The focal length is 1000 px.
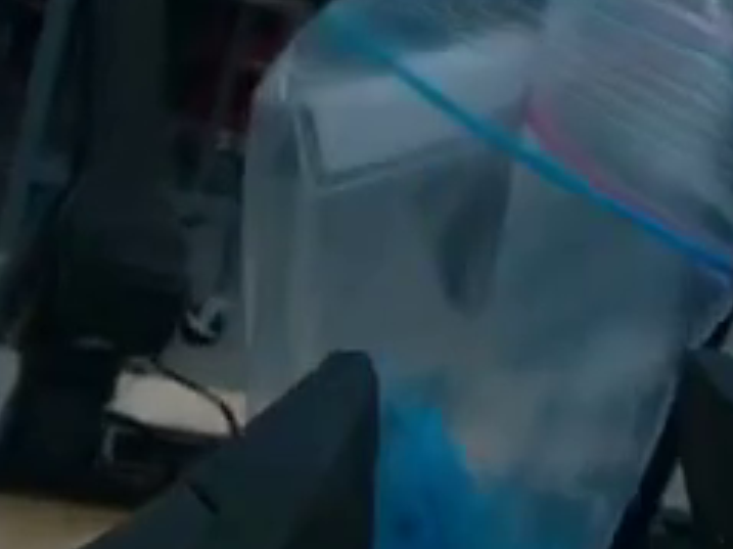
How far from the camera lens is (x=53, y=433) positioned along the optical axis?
1.848 ft

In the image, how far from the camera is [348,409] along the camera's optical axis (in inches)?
3.55

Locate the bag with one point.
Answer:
[519,243]

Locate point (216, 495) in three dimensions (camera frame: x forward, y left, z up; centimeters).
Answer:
(7.3, 1.1, -1.6)

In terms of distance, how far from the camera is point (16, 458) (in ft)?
1.841

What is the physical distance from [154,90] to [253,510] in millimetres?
516

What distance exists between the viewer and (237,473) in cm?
7.6

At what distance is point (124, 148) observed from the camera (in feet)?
1.805

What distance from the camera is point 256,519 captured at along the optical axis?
0.069m

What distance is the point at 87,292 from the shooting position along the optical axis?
533 mm

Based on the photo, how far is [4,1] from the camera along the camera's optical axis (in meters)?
3.410

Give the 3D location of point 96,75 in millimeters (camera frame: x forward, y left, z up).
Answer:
(550, 146, 109)
